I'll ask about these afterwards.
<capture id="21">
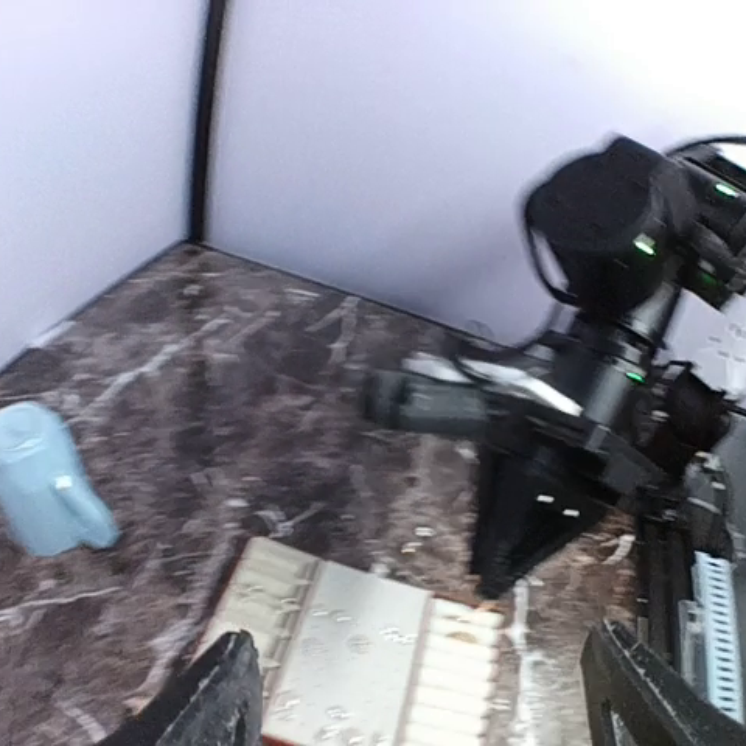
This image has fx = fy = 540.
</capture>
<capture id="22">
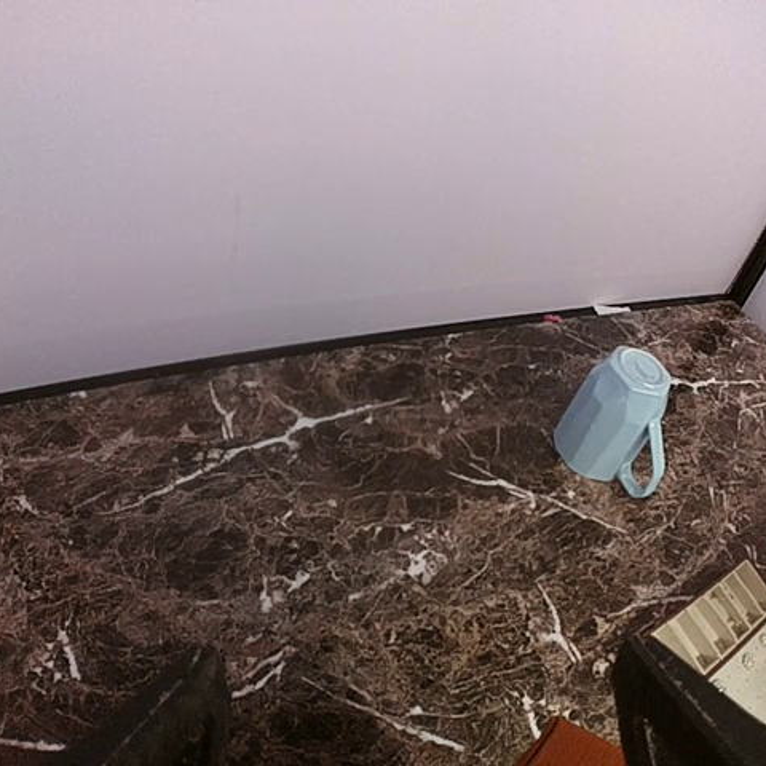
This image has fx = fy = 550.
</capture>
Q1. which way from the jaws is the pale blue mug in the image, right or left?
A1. Right.

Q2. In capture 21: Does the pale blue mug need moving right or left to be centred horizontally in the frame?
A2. Right.

